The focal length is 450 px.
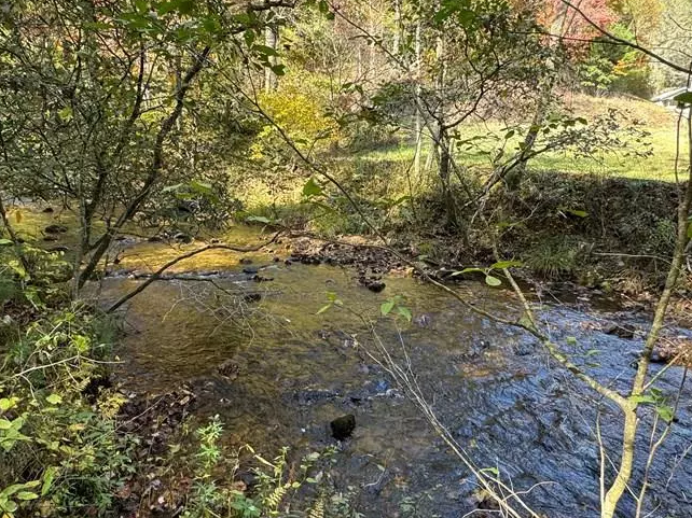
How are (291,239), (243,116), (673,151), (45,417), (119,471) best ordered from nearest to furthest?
1. (45,417)
2. (119,471)
3. (243,116)
4. (291,239)
5. (673,151)

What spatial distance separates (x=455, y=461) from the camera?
3.65 m

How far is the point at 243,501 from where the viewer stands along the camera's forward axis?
8.27 feet

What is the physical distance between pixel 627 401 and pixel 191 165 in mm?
4100

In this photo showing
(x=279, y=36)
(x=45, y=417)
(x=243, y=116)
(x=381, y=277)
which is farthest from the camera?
(x=381, y=277)

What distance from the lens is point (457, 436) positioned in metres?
4.00

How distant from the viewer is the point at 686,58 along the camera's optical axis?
1.75 metres

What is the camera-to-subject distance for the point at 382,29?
534 inches

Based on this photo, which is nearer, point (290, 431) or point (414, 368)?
point (290, 431)

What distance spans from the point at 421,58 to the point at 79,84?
7.11 m

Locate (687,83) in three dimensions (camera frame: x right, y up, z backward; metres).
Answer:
(1.24, 0.63, -1.74)

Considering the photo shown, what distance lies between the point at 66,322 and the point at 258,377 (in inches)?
83.8

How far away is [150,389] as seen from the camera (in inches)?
164

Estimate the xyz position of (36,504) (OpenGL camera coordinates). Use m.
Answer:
(-1.50, -1.19, -2.07)

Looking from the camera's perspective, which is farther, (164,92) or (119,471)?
(164,92)

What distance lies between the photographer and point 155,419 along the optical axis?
366cm

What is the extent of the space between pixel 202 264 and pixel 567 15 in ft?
28.0

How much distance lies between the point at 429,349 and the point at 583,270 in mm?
4214

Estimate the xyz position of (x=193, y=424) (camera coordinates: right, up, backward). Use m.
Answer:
(-1.29, -1.41, -3.69)

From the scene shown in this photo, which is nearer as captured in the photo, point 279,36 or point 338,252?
point 279,36

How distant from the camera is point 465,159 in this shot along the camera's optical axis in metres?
12.6

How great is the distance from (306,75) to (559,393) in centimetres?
1250

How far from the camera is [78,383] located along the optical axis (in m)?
2.84
